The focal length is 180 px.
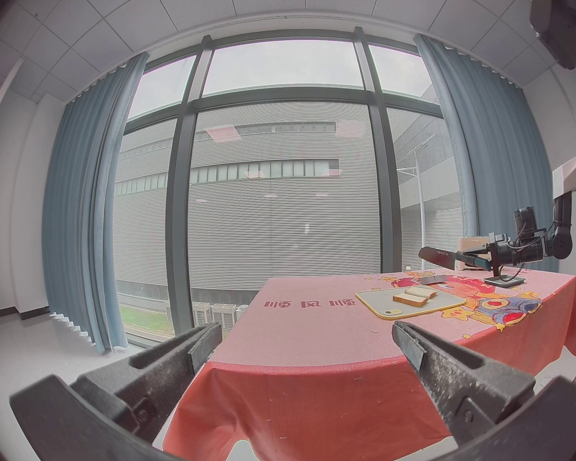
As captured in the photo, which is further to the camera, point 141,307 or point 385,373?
point 141,307

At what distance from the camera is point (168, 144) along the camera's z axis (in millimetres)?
1203

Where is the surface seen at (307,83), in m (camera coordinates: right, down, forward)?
(0.137, -1.136, 1.202)

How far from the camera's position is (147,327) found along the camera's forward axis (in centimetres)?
120.8

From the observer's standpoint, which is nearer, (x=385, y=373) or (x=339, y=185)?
(x=385, y=373)

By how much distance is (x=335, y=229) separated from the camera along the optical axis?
3.848ft

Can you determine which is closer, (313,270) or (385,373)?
(385,373)

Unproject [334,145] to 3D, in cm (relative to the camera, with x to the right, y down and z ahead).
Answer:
(31.5, -58.6, 118.5)

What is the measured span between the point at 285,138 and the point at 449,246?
1429mm

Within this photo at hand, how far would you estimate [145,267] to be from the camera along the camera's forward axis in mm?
1204

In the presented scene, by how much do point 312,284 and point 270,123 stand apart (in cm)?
112.6

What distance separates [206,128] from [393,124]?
1394 millimetres

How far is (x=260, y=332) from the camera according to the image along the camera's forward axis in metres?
0.310

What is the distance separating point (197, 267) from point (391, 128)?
171.7 centimetres

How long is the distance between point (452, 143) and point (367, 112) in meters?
0.673

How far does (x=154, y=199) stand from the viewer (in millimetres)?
1206

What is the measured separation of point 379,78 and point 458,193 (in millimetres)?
1122

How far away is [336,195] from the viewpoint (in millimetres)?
1178

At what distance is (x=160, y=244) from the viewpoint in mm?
1195

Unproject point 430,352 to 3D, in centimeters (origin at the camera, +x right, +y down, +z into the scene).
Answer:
(6.4, 5.6, 6.0)

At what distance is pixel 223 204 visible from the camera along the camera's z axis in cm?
122.2
